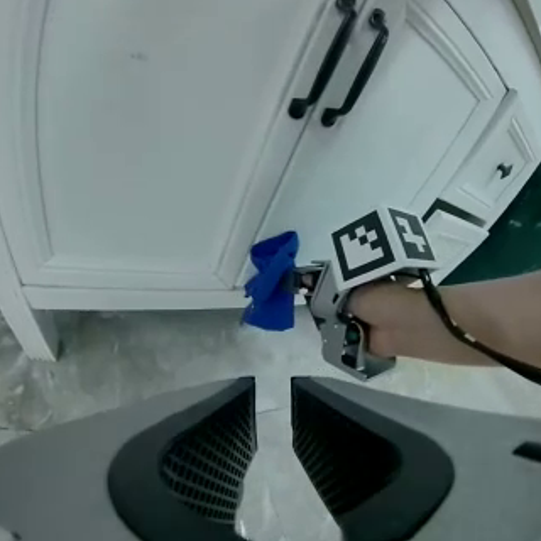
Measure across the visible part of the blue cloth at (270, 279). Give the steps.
True span ≈ 13.3 cm
Opposite edges: (267, 330), (273, 237)
Apparent span = √((273 − 267)² + (330 − 237)²) = 93 px
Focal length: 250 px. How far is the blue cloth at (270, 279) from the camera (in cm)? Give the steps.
Depth = focal length × true span / apparent span = 250 × 13.3 / 93 = 35.8 cm
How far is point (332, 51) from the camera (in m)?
0.178
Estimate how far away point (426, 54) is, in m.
0.216
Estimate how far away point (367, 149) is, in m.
0.290
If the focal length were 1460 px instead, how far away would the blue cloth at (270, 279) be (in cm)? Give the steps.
Depth = focal length × true span / apparent span = 1460 × 13.3 / 93 = 208.8 cm
